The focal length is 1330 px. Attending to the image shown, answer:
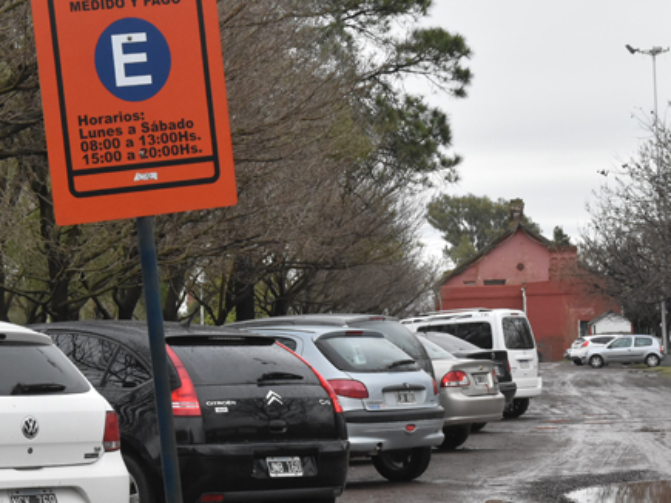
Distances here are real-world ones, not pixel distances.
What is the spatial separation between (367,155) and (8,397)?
1054 inches

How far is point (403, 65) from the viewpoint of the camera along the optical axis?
3785 cm

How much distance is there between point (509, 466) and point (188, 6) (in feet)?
38.6

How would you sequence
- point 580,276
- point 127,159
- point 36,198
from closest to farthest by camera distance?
1. point 127,159
2. point 36,198
3. point 580,276

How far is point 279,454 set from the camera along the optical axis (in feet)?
32.3

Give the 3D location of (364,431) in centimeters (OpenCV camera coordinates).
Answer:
(30, 184, 1361)

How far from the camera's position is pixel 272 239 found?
77.6 ft

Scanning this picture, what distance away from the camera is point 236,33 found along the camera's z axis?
16.0m

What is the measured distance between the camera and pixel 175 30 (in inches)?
202

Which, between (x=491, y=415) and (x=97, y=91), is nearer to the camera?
(x=97, y=91)

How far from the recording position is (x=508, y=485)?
45.6 ft

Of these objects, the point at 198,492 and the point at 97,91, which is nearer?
the point at 97,91

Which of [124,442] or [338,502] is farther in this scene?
[338,502]

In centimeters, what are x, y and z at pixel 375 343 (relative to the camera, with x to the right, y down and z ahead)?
(44, 100, 1449)

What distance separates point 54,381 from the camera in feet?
25.8

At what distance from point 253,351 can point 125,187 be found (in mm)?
5410

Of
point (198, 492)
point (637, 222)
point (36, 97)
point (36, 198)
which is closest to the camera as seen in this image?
point (198, 492)

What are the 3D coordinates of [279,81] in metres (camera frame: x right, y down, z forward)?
(-0.79, -2.41, 18.88)

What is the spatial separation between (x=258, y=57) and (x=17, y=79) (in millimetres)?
3678

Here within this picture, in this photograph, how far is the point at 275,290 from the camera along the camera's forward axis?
4459cm

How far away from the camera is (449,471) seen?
15.8 meters

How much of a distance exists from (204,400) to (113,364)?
0.93m

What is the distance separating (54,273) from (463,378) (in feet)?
26.7
